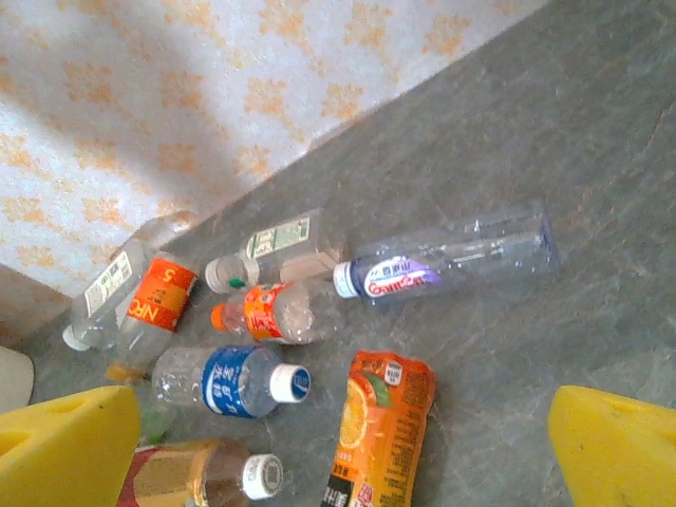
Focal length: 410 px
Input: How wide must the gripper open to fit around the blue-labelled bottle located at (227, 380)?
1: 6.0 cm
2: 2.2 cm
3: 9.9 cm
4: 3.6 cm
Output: 1: 6.0 cm
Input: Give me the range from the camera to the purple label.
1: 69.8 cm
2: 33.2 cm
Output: 2: 33.2 cm
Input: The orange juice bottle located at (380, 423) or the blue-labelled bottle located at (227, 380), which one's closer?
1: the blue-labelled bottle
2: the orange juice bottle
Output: 2: the orange juice bottle
